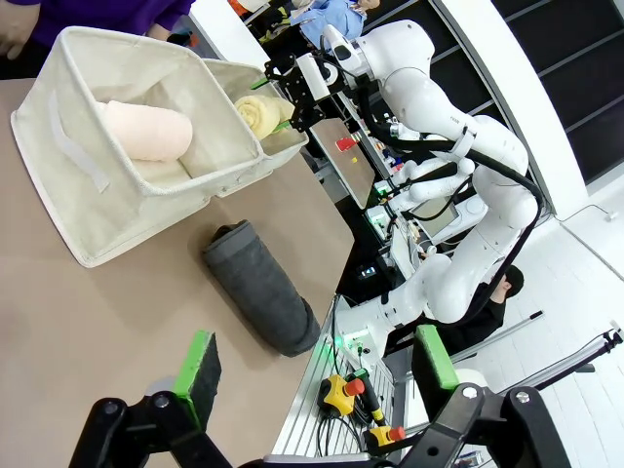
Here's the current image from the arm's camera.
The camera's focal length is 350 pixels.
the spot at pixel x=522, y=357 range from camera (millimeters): 2589
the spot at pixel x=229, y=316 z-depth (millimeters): 483
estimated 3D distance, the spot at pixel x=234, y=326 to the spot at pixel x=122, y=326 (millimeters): 180
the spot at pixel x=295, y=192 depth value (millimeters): 916
